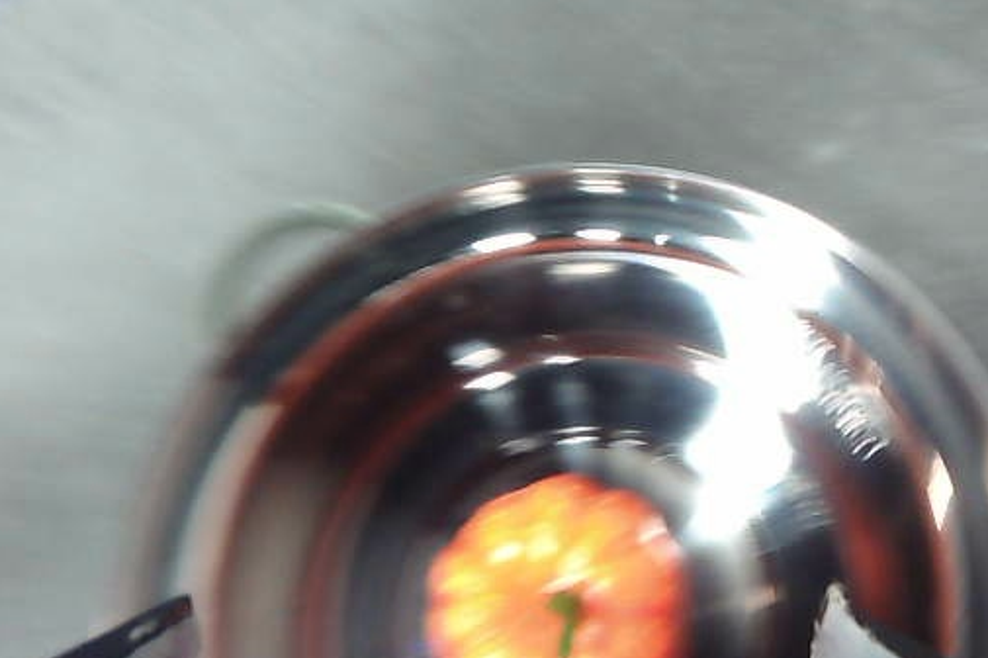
tool tip to the pumpkin	4.5 inches.
